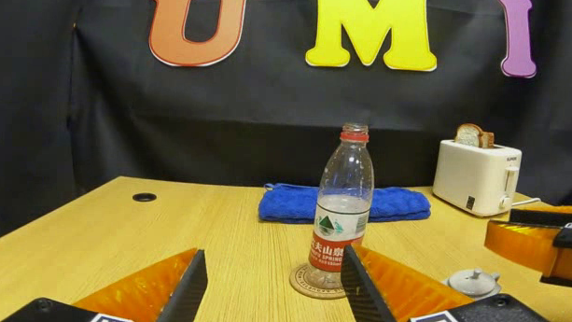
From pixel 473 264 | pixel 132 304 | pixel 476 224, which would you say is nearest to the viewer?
pixel 132 304

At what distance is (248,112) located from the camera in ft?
2.26

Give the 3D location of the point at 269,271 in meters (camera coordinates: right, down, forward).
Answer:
(-0.021, 0.162, 0.357)

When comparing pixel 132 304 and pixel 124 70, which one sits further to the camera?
pixel 124 70

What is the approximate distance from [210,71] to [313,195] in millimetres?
413

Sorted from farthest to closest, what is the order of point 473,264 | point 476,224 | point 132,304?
point 476,224 > point 473,264 > point 132,304

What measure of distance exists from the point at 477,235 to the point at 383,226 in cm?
18.2

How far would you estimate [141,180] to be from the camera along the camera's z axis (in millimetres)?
682

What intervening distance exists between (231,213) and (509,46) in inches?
33.36

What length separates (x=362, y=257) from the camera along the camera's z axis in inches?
5.44

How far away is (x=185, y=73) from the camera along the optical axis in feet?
2.20

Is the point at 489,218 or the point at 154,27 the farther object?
the point at 154,27

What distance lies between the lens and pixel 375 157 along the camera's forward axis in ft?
2.36

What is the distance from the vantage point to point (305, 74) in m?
0.67

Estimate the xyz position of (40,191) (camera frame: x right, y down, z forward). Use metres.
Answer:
(-0.606, 0.112, 0.547)

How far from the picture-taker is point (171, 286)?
11.2 centimetres

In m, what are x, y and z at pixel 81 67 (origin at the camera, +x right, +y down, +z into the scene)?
(-0.545, -0.264, 0.610)

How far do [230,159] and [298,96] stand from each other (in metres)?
0.24

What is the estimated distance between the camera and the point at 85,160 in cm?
67.3

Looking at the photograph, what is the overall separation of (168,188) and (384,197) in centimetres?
48.1

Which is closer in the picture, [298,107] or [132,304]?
[132,304]

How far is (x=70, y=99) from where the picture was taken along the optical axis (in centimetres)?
60.8

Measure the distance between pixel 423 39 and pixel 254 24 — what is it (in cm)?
43.4
